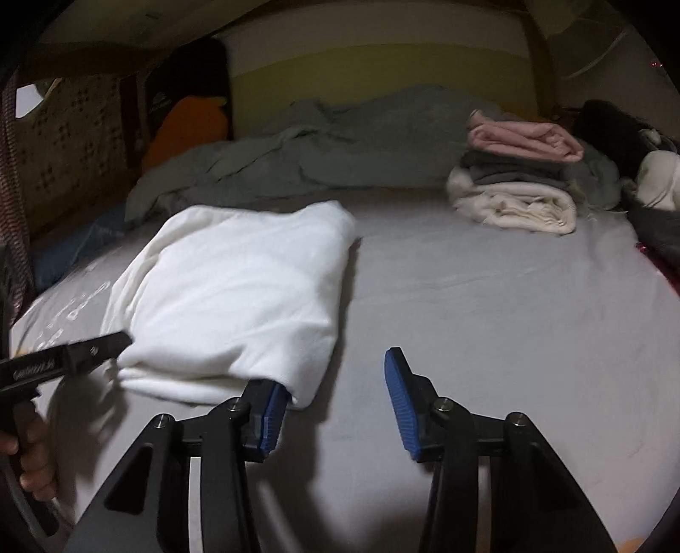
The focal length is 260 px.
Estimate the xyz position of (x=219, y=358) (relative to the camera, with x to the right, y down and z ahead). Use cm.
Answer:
(-5.6, 3.3, 11.0)

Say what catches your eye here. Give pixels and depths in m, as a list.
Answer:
- grey bed sheet [488, 323]: 0.135 m
- white garment [237, 293]: 0.144 m

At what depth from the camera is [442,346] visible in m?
0.13

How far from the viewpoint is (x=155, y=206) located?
0.64 metres

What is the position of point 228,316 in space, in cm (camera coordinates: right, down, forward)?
(-5.9, 1.6, 12.9)

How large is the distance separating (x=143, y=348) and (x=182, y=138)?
1105 mm

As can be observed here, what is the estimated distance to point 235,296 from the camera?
0.14 m

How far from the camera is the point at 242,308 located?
132mm

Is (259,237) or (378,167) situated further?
(378,167)

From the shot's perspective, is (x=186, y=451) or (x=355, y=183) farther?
(x=355, y=183)

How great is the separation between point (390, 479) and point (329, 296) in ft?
0.33

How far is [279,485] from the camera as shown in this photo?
81 mm

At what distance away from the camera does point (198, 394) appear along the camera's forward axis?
0.374ft

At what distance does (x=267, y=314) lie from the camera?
127 mm

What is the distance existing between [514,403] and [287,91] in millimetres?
1215

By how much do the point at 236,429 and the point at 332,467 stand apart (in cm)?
4.8

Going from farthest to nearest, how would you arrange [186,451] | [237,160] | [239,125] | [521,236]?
[239,125]
[237,160]
[521,236]
[186,451]

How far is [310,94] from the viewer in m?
0.87
